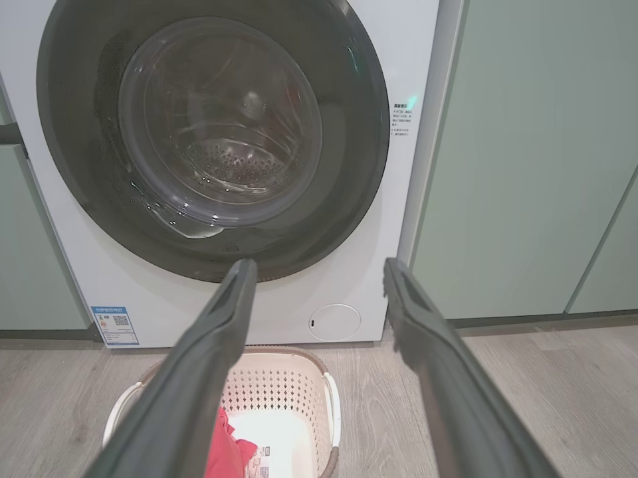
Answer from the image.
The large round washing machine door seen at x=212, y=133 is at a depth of 512mm.
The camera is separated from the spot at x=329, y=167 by 498mm.
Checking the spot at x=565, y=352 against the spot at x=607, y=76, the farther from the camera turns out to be the spot at x=565, y=352.
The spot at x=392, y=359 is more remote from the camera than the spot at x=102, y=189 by 240mm.
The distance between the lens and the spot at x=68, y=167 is 474mm.
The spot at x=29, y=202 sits 531mm from the camera.
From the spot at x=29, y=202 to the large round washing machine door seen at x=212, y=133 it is 324mm.
